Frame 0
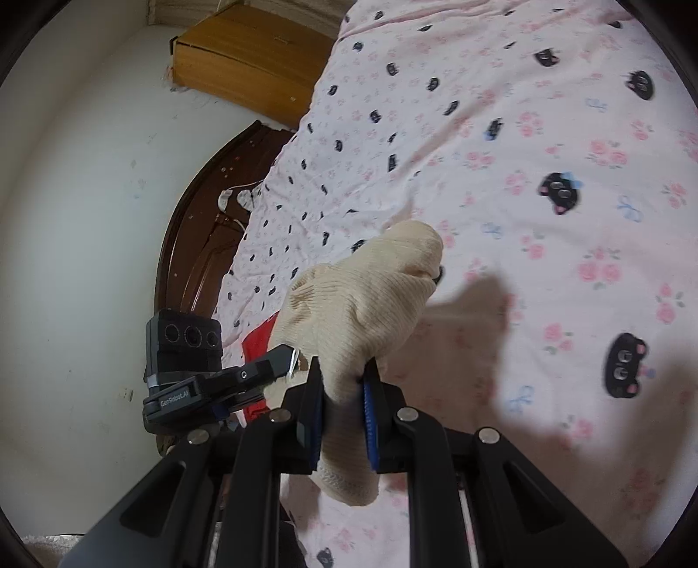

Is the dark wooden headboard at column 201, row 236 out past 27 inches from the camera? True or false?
true

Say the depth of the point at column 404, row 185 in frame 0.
about 12.9 inches

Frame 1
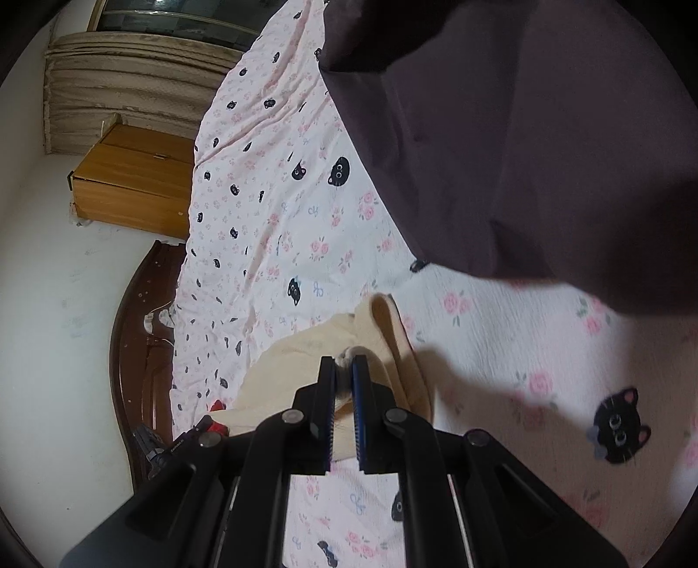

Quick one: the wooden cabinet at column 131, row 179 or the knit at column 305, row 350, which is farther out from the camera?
the wooden cabinet

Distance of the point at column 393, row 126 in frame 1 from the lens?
about 4.5 inches

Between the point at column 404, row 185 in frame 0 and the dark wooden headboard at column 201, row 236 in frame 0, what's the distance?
about 53.5 inches

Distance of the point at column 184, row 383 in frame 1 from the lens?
about 40.6 inches

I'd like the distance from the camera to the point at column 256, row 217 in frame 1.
about 24.4 inches

